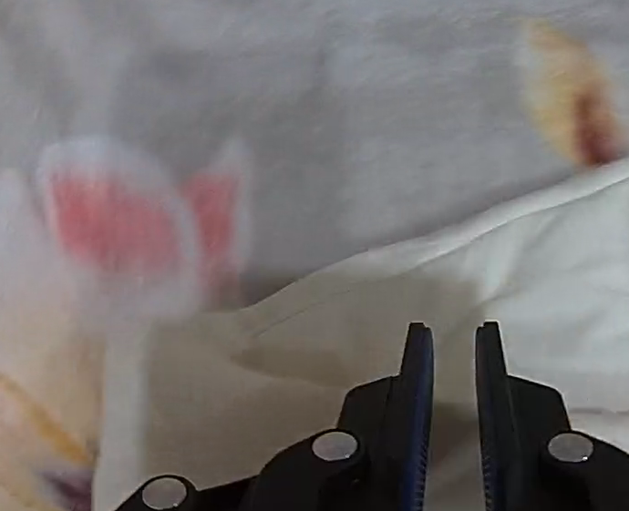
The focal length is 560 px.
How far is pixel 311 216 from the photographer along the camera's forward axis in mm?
199

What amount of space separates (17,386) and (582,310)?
0.648 feet

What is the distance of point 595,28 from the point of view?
20.6 centimetres

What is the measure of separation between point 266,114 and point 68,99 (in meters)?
0.09

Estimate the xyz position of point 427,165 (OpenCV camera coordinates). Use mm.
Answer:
(41, -32, 199)

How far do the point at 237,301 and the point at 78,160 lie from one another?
92mm

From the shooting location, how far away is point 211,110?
21.9 cm

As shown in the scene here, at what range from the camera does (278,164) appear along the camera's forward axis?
0.679ft

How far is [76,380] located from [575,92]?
21.7cm

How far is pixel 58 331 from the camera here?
195mm

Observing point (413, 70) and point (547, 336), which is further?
point (413, 70)

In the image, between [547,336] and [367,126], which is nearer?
[547,336]

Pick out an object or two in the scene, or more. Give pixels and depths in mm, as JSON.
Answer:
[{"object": "floral bedspread", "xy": [238, 39], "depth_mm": 231}]

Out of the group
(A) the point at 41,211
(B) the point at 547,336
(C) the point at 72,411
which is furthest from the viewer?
(A) the point at 41,211

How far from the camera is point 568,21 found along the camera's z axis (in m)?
0.21

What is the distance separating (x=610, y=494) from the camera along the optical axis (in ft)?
0.20

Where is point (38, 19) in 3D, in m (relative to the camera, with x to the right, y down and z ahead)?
(-0.145, -0.110, 0.242)

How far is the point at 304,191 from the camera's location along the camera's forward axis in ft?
0.66
